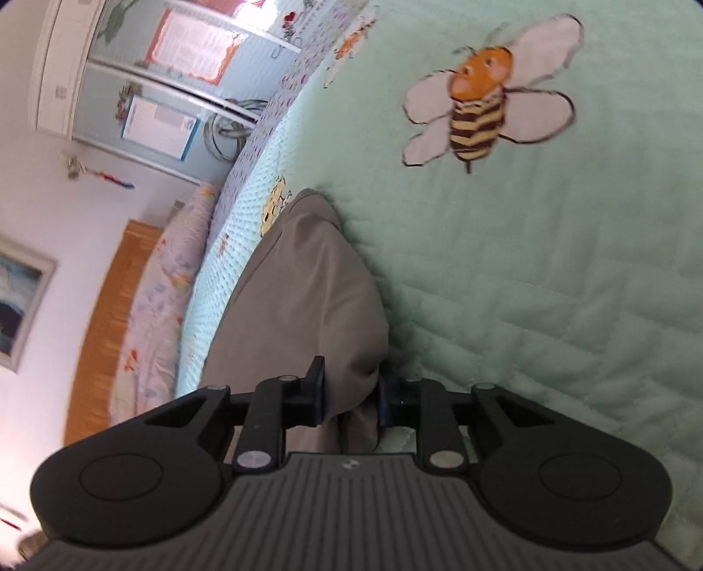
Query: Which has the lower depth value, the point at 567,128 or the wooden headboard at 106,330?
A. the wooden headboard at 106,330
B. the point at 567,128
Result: B.
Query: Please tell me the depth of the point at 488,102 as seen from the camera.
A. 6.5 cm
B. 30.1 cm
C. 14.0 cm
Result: C.
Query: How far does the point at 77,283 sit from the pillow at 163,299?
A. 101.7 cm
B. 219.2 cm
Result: A.
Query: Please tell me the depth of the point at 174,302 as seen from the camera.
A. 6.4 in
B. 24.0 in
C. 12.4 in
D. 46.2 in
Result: D.
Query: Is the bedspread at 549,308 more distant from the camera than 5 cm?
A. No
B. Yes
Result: B.
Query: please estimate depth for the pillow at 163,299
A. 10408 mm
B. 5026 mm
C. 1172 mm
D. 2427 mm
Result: C.
